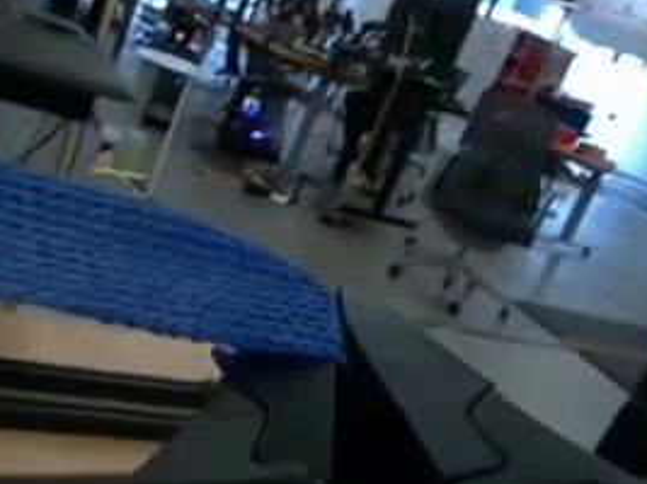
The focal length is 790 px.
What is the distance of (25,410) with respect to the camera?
63.7cm

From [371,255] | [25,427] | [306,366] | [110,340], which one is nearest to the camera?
[306,366]

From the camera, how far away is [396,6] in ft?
15.736

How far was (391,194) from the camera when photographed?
504.2 cm

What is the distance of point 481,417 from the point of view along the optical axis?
0.071m

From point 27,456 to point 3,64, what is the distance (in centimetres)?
49.9

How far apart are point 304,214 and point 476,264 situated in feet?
3.489

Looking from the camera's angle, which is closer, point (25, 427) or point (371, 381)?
point (371, 381)

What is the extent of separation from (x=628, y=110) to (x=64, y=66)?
483.2 centimetres

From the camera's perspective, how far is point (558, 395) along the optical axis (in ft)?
12.216

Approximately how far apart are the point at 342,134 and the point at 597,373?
82.13 inches

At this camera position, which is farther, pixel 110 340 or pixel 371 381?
pixel 110 340

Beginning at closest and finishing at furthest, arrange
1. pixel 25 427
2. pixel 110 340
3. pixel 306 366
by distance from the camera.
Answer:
pixel 306 366 → pixel 25 427 → pixel 110 340

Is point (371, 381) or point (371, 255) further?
point (371, 255)

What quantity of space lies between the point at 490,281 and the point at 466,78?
128.0 centimetres

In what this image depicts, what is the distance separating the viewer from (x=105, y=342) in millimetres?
800

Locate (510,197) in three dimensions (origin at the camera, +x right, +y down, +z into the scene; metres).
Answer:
(0.996, -0.249, 4.342)

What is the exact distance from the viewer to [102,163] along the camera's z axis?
414.6 centimetres

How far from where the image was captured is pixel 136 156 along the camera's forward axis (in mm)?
4323

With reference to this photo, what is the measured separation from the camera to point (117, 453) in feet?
2.159

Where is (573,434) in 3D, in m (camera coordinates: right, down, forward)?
(1.021, 0.789, 3.411)

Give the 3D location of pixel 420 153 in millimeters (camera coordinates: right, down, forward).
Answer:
(599, -565, 5011)

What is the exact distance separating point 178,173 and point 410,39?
159.7 cm
